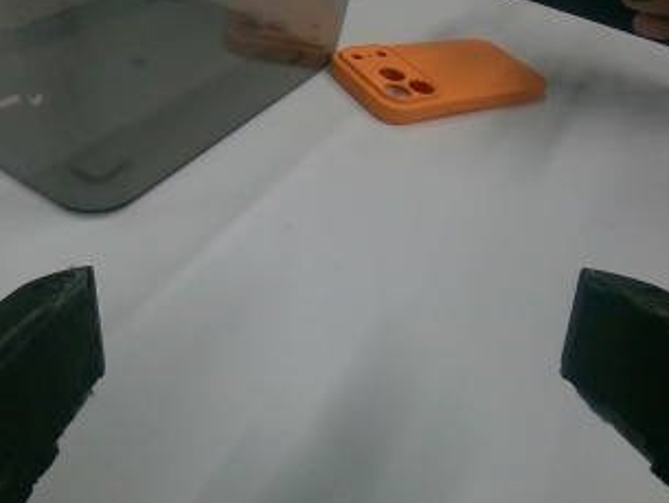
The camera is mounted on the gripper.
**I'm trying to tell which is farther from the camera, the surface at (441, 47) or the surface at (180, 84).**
The surface at (441, 47)

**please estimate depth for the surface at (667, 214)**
294 mm

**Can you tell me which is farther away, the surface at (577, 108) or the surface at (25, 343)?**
The surface at (577, 108)

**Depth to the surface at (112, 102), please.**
167 mm

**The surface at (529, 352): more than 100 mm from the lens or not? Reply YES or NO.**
YES

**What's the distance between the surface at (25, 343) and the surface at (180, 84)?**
156 mm

